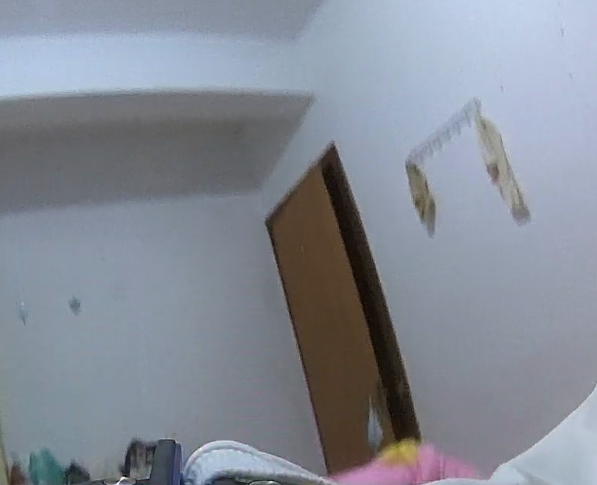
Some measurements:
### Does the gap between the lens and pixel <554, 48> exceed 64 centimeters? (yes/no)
Yes.

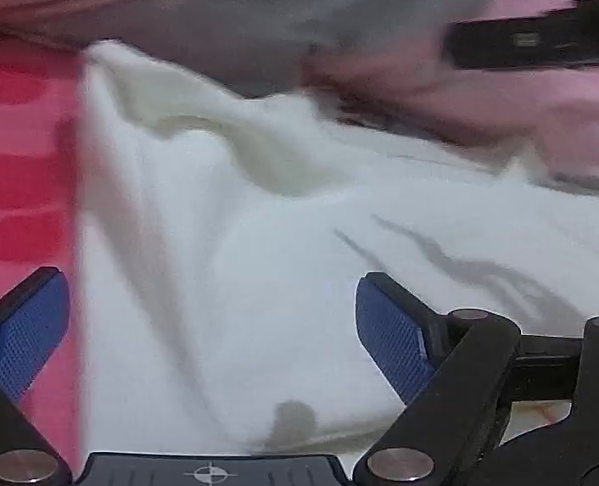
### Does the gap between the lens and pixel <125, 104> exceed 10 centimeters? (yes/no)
Yes.

